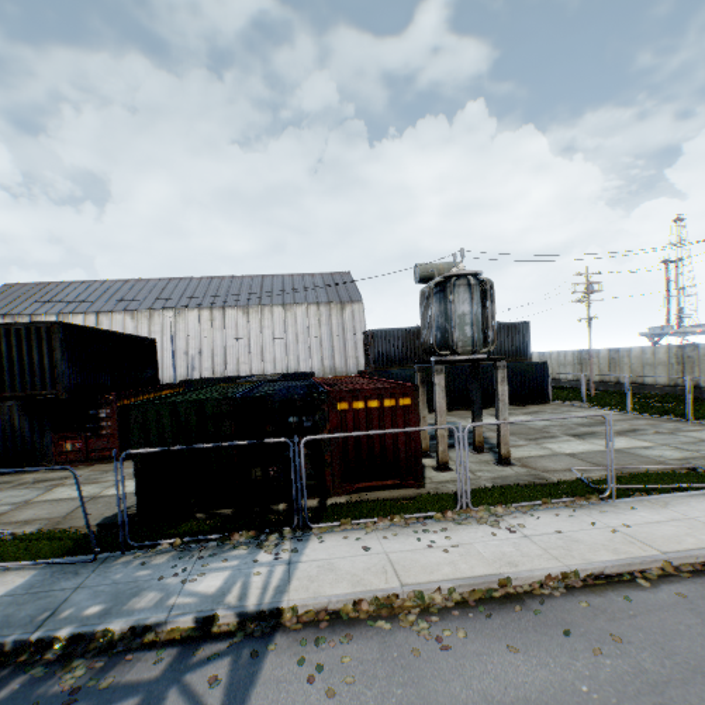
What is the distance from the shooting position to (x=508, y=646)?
585cm

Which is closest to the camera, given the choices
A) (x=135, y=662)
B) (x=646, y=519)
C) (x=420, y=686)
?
(x=420, y=686)

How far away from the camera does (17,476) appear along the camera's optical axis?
17.7 metres

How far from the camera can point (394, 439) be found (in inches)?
501

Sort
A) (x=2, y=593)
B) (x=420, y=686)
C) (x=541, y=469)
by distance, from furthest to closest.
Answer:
(x=541, y=469)
(x=2, y=593)
(x=420, y=686)

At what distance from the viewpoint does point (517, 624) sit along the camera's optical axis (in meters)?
6.34

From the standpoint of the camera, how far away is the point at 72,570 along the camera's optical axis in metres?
8.63

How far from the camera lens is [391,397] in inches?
502

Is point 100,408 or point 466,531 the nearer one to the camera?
point 466,531

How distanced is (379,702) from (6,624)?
19.7 ft

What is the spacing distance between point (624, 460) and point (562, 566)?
8696mm

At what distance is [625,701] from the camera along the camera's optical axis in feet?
15.7

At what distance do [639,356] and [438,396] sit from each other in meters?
27.7

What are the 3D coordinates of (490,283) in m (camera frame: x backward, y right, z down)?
(-15.74, 4.78, -2.32)

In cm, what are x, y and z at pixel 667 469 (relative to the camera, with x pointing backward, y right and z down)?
(-1336, 953, 357)

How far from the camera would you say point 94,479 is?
16405 mm

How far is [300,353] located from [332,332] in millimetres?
4847

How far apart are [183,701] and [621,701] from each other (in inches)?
200

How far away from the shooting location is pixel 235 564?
8444 mm

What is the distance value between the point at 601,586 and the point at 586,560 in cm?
54

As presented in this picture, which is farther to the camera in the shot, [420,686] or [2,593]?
[2,593]

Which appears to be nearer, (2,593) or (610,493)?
(2,593)

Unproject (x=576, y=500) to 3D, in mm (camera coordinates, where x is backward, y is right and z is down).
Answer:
(-10560, 5371, 3574)
